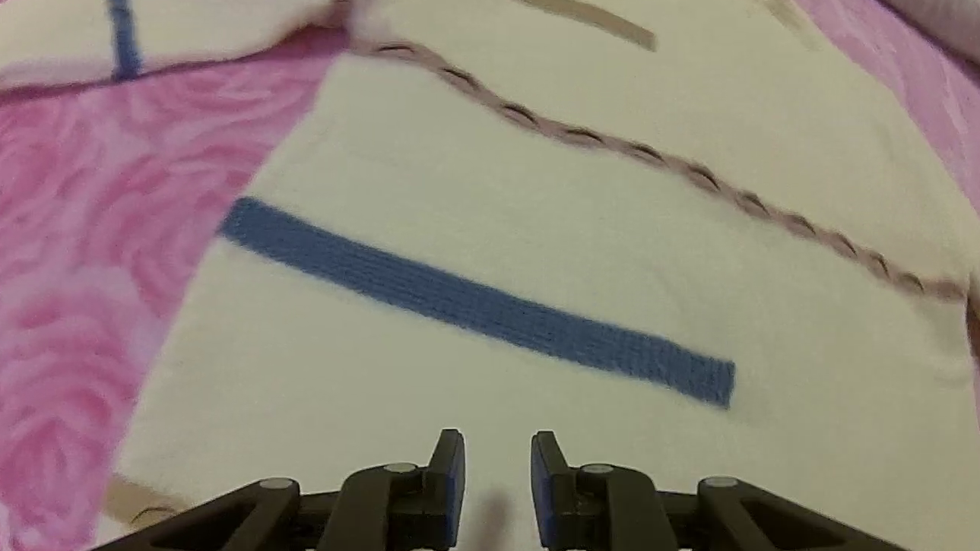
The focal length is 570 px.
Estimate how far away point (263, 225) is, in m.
0.224
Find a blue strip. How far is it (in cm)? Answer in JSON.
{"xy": [260, 227], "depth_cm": 22.3}
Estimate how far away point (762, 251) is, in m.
0.280
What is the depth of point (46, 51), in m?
0.234
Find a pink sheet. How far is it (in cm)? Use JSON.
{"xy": [95, 197], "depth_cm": 21.2}
